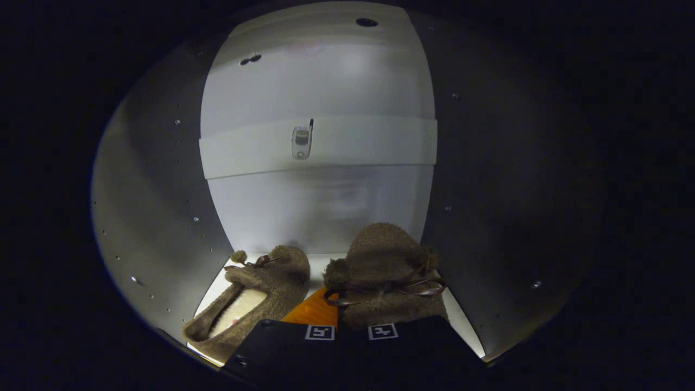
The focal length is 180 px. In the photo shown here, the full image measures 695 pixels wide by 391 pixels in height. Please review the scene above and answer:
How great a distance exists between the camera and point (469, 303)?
0.138 meters

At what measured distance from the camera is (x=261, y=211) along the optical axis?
237mm

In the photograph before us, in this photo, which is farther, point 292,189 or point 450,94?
point 292,189

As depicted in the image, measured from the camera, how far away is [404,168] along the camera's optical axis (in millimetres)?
220

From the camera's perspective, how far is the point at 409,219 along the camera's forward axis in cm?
25.7

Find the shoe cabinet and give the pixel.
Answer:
(162, 179)

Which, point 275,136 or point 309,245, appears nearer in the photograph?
point 275,136

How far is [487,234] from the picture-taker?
0.420 ft

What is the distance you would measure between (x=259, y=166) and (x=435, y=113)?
24.4cm

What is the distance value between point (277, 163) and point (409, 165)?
16.9cm

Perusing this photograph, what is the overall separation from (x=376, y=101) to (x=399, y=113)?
3.3 cm

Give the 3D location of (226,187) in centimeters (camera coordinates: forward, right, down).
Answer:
(21.4, -18.4, -2.5)

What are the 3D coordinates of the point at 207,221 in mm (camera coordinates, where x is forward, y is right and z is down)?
(206, -224, 34)

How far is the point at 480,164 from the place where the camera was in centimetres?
13.3

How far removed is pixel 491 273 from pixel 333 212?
210 millimetres

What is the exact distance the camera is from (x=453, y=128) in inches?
6.34

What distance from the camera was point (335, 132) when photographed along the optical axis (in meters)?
0.194

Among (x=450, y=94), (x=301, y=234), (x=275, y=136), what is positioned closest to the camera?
(x=450, y=94)
